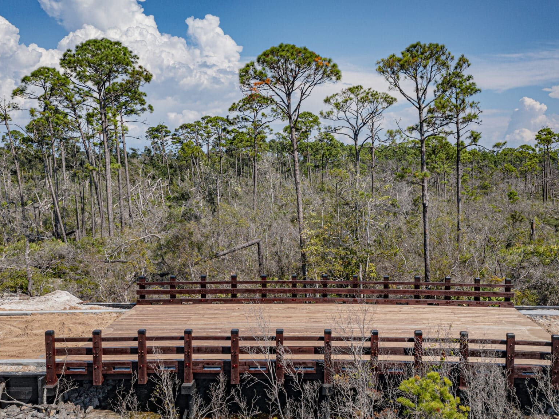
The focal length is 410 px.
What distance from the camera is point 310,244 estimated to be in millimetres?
21377

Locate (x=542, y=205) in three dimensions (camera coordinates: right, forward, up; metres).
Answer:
(24.67, 36.96, 0.41)

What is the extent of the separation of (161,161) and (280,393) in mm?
61155

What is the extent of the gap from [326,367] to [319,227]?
55.9 feet

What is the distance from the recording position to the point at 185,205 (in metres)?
40.3

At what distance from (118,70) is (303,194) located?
1679 centimetres

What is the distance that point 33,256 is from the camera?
2513 cm

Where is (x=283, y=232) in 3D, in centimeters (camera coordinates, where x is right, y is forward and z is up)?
(32, 2894, -158)

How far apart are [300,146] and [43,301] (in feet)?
127

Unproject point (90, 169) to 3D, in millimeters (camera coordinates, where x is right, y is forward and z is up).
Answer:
(-13922, 31815, 2976)

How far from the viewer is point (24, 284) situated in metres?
21.7

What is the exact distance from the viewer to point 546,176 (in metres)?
43.7

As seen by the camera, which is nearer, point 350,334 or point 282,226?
point 350,334

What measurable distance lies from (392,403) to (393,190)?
30.2 metres

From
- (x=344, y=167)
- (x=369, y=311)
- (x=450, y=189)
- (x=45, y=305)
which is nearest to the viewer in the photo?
(x=369, y=311)

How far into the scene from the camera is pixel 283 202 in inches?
1471

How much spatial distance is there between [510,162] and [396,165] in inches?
907

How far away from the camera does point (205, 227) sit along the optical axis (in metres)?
25.5

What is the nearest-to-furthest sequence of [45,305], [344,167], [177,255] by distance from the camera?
[45,305]
[177,255]
[344,167]

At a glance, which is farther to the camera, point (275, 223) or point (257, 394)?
point (275, 223)

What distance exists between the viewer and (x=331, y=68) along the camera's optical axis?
2208 cm

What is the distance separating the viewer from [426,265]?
2078 centimetres

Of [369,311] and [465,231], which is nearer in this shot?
[369,311]
